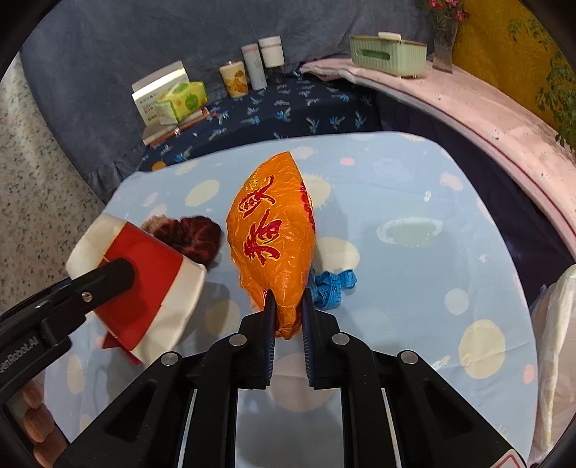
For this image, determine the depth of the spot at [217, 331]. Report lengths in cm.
about 16.7 cm
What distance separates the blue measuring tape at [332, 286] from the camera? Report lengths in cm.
about 15.7 cm
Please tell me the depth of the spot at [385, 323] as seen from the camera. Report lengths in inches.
about 5.8 in
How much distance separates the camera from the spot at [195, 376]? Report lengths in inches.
about 2.5 in
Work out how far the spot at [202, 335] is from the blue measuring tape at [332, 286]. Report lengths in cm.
about 11.5 cm
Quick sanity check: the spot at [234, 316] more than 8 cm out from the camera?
yep
